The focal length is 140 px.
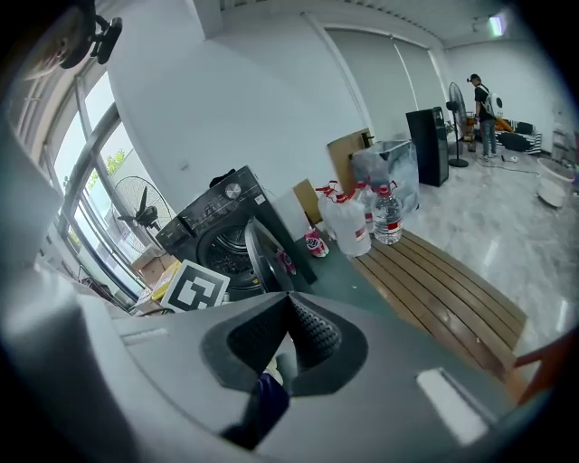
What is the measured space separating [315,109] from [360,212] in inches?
44.86

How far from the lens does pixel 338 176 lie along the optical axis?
4.712 ft

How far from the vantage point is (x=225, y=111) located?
0.96 meters

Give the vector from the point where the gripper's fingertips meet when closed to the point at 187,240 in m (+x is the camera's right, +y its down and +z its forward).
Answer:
(-0.481, 0.010, 0.472)

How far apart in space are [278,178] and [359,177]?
0.90 metres

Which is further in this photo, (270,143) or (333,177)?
(333,177)

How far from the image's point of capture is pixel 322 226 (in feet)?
4.84

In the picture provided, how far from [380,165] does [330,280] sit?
3.481 ft

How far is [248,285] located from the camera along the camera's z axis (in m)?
0.78

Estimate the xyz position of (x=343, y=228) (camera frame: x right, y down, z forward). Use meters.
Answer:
(0.402, 0.001, 0.949)

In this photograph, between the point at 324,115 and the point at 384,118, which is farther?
the point at 384,118

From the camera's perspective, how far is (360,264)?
3.159 feet

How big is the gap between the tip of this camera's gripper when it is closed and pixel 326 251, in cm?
104.7

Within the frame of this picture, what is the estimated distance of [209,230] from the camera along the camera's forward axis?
589 mm

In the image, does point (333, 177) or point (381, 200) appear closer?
point (381, 200)

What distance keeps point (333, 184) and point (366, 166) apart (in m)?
0.44

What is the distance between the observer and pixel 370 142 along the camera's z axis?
1.29 metres

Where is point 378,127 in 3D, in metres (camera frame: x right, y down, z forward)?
(1.237, -1.381, 1.406)

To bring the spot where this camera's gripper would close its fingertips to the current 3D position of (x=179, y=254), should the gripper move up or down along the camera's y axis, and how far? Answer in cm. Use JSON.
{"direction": "down", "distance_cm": 8.6}

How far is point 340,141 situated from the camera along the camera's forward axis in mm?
1281

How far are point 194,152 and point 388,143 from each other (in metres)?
2.05

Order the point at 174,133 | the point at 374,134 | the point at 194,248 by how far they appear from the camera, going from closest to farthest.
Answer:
the point at 194,248, the point at 174,133, the point at 374,134

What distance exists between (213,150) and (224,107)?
42.7 cm

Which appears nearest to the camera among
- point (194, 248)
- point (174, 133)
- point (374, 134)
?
point (194, 248)

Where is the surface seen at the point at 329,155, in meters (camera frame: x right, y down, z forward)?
(0.451, -0.778, 1.339)

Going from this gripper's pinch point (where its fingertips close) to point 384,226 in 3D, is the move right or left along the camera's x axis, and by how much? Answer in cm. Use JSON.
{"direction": "right", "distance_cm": 79.2}

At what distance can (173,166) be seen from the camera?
1.04 metres
